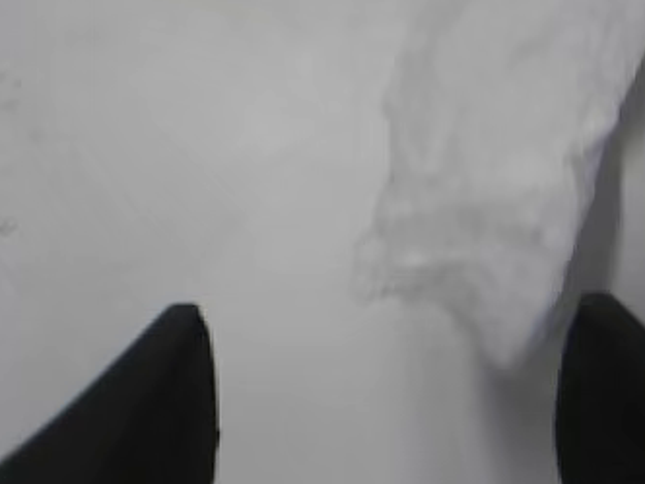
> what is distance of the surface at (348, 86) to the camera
approximately 17.3 cm
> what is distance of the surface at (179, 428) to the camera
approximately 10.7 cm
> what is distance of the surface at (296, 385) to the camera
approximately 18.1 cm
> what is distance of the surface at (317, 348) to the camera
approximately 17.7 cm
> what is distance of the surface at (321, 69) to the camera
approximately 17.5 cm
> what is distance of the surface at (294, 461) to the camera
approximately 18.3 cm
